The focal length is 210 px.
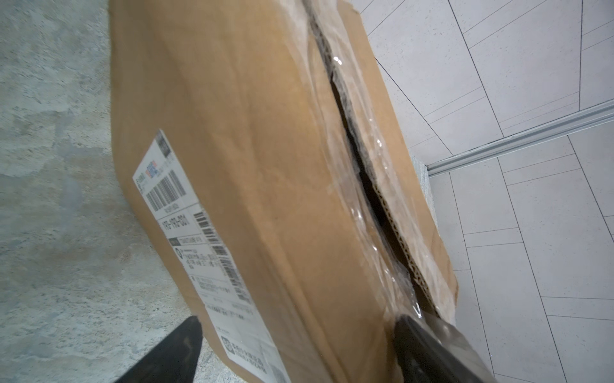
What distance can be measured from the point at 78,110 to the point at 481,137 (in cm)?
83.2

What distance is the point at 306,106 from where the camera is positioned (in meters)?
0.08

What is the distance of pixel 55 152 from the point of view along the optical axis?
0.15 meters

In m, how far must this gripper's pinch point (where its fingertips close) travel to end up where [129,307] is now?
0.14

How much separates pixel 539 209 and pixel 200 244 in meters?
0.80

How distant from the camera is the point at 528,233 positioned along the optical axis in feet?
1.81

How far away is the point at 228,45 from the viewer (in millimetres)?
66

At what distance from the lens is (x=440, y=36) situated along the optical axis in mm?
380

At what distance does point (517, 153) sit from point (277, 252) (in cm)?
83.5

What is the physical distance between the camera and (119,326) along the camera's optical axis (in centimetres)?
15.0

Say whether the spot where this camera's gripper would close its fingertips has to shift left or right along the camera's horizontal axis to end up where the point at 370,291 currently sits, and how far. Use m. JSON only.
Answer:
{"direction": "right", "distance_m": 0.030}

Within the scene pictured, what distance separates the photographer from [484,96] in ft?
1.60

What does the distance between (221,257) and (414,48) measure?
49.4cm

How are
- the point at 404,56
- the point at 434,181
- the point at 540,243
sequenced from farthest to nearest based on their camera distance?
the point at 434,181 → the point at 540,243 → the point at 404,56

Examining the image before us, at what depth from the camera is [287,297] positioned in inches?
2.84

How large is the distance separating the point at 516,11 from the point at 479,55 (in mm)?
68

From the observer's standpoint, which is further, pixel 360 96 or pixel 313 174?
pixel 360 96

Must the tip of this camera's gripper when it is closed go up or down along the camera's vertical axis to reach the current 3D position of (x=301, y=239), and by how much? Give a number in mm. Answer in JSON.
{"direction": "up", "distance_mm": 39}

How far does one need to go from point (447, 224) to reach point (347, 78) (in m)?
0.76

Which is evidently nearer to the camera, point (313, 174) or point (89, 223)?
point (313, 174)

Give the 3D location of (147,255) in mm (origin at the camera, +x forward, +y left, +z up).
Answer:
(170, 118, -38)

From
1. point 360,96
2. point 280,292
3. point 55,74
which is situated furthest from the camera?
point 55,74

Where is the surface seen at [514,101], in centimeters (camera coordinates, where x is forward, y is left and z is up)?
(49.5, -50.3, 22.4)

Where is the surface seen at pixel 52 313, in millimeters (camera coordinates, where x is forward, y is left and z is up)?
(132, 151, -63)

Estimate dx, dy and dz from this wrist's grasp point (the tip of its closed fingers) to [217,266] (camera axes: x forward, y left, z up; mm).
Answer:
(7, 36, 23)

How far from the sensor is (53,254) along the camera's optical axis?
0.452 ft

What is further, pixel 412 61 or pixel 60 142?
pixel 412 61
